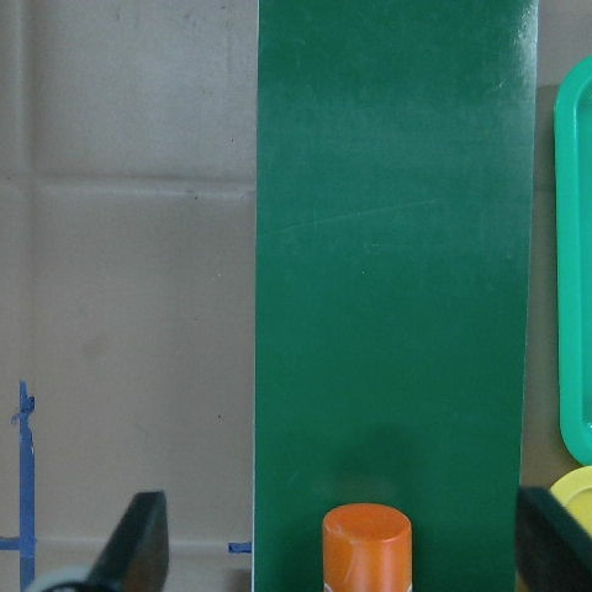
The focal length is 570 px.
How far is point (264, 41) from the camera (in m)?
0.299
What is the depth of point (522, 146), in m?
0.304
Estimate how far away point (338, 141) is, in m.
0.303
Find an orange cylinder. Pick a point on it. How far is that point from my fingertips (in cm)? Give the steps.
Where the fingertips would meet: pixel (339, 506), depth ~ 16.0 cm
Orange cylinder: pixel (366, 549), depth ~ 27.4 cm
Ahead = object depth - fingertip depth = 27.4 - 16.0 = 11.4 cm
Right of the fingertips ~ 2.1 cm
Down from the fingertips ~ 6.4 cm
Total distance = sqrt(ahead**2 + right**2 + down**2) = sqrt(11.4**2 + 2.1**2 + 6.4**2) = 13.2 cm
